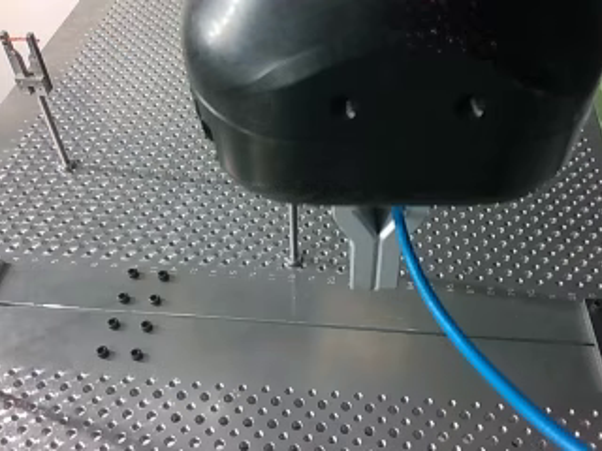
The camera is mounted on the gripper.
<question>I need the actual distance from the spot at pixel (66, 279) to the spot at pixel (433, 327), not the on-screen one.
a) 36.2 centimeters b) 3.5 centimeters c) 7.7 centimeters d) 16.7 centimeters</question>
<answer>a</answer>
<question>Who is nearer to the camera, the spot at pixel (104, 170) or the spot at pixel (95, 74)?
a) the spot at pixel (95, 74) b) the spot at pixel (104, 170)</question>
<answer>b</answer>
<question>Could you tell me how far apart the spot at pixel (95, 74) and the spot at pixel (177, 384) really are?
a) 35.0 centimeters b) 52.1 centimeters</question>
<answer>b</answer>
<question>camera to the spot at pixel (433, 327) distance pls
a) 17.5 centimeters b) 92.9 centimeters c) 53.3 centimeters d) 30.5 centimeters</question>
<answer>c</answer>
